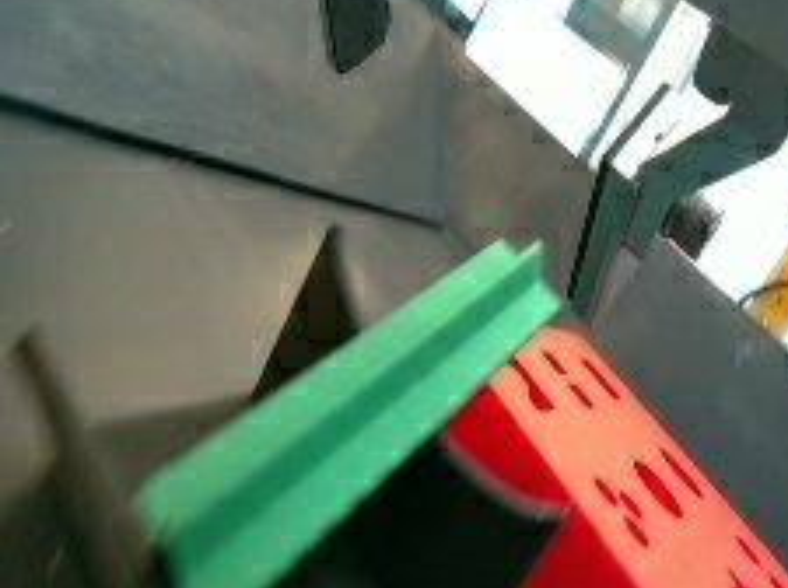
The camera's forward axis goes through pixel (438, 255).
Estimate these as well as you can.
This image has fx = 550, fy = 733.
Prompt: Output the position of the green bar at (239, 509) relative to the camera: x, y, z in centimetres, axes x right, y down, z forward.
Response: [-4.9, 4.7, 13.3]

